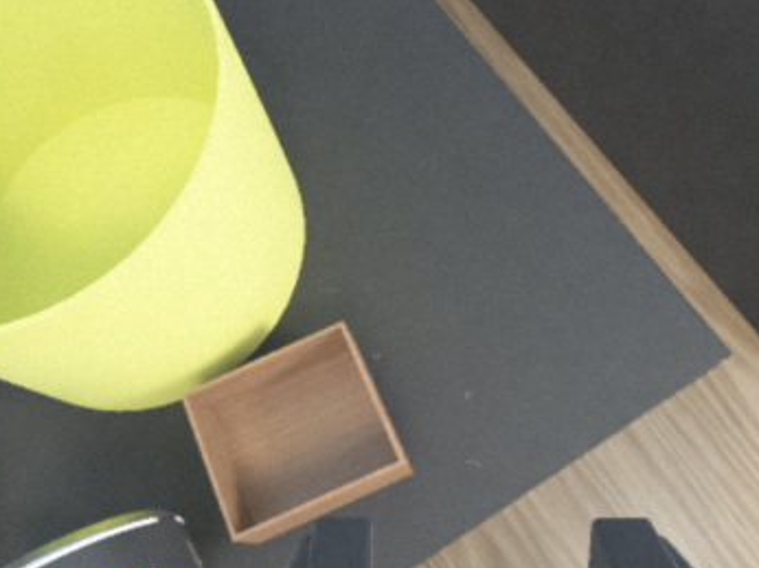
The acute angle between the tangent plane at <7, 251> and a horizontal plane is 0 degrees.
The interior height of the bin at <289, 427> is 0.036 metres.
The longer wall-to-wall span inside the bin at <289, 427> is 0.068 metres.
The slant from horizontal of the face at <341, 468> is 0 degrees.
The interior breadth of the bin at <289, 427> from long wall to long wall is 0.058 metres.
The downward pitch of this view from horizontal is 70 degrees.
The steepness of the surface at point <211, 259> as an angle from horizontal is 90 degrees.
